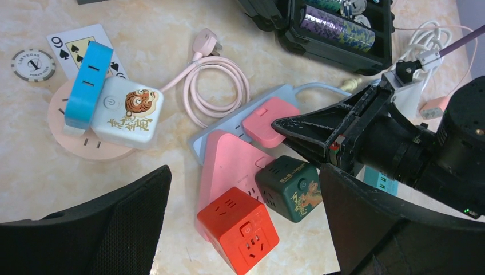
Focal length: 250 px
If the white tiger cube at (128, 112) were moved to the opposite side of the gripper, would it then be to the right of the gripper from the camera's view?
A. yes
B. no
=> A. yes
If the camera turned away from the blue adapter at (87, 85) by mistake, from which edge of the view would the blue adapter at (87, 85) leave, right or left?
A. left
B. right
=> A. left
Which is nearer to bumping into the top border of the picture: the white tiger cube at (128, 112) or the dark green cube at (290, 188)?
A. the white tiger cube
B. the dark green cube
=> A. the white tiger cube
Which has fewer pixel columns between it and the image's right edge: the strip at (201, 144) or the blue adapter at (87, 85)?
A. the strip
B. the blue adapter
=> A. the strip
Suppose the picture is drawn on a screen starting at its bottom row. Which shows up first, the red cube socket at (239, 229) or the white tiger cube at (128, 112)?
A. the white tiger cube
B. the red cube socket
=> B. the red cube socket
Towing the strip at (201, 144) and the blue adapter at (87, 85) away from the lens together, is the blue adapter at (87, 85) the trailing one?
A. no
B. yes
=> B. yes
